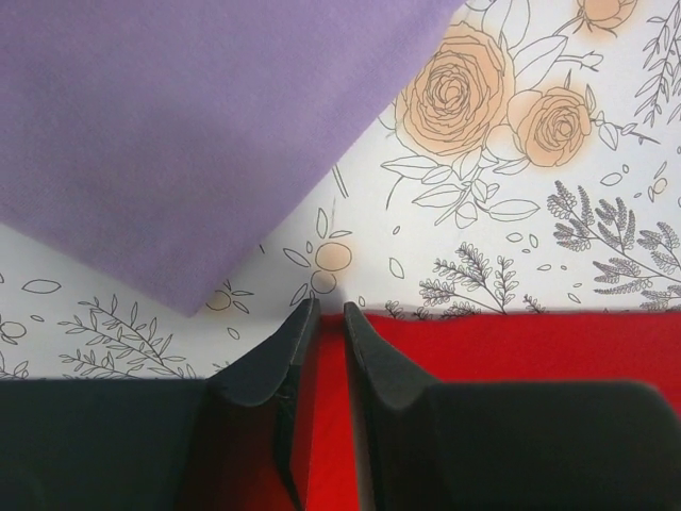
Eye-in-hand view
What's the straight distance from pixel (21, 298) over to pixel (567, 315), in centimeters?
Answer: 20.4 centimeters.
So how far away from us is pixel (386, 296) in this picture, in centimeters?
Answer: 15.6 centimeters.
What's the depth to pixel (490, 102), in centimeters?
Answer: 13.4 centimeters.
